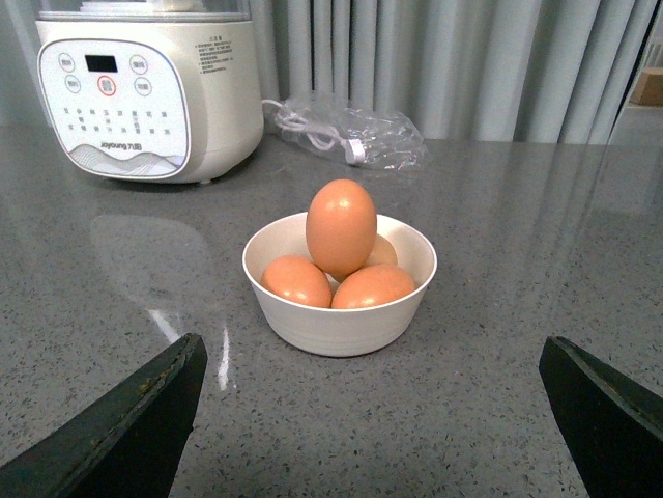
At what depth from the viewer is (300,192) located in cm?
46.1

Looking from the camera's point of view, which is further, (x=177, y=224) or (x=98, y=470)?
(x=177, y=224)

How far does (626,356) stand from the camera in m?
0.245

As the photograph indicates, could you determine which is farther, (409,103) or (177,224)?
(409,103)

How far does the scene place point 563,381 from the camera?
92mm

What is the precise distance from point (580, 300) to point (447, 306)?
9.8cm

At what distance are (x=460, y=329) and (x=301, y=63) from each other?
498 millimetres

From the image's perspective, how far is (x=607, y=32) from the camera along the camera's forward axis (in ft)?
1.836

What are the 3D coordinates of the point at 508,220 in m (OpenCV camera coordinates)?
(0.174, -0.033, 0.407)

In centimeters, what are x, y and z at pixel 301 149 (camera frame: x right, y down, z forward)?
(-4.4, -14.9, 59.2)

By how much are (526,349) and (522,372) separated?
0.86 inches

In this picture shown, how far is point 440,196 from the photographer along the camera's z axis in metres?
0.456

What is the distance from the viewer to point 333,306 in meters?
0.236

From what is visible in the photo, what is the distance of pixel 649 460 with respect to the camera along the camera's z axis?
7.0 cm

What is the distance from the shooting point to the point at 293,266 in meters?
0.251

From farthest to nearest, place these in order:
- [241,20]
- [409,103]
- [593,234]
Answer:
[409,103] → [241,20] → [593,234]

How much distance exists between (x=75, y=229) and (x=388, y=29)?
1.569 feet

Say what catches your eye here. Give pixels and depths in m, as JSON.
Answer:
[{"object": "white bowl", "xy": [338, 321], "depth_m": 0.211}, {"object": "top egg", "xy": [340, 228], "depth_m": 0.233}]
